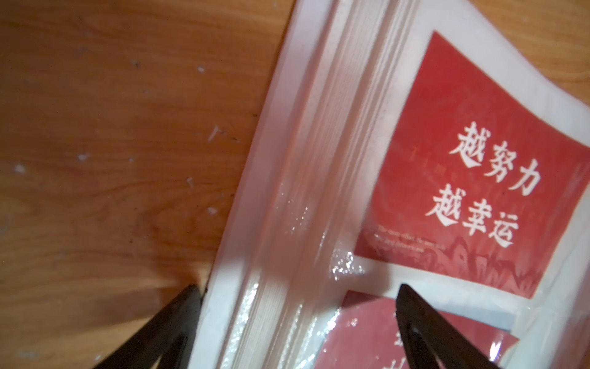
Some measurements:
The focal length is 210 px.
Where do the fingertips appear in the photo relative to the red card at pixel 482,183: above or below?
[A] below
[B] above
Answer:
[A] below
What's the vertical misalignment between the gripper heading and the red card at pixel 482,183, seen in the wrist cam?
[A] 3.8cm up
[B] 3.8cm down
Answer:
[A] 3.8cm up
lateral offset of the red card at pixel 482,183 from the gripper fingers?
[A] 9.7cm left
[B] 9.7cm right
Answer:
[B] 9.7cm right
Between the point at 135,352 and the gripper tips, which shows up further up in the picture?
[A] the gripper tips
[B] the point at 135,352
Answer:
[A] the gripper tips
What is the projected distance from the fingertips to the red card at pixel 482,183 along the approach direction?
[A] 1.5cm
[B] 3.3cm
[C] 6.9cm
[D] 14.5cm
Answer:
[B] 3.3cm
